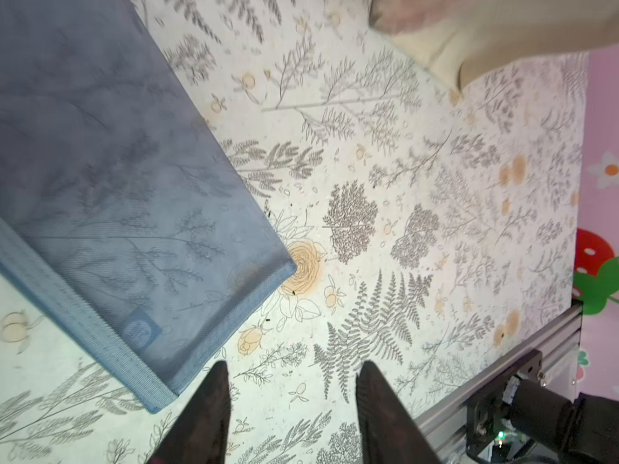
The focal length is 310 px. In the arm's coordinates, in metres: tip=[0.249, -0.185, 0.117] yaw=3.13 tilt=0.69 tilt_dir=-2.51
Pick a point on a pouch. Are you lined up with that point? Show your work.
Pouch: pixel (54, 147)
Where the gripper would land if it went straight down: (195, 272)
Error right in the picture ≈ -0.064 m
Error up in the picture ≈ 0.067 m
Picture right, in the arm's axes = (cos(yaw), sin(yaw)) = (cos(3.13), sin(3.13)) = (-1.000, 0.012)
Picture up, in the arm's axes = (-sin(yaw), cos(yaw)) = (-0.012, -1.000)
Move = error right × picture right + error up × picture up = -0.064 × (-1.000, 0.012) + 0.067 × (-0.012, -1.000) = (0.063, -0.068) m
New position = tip + move = (0.249, -0.185) + (0.063, -0.068) = (0.312, -0.253) m
Length of the move = √(0.063² + (-0.068)²) = 0.093 m
Lined up (within 0.02 m)? 0.093 ≥ 0.02, so no
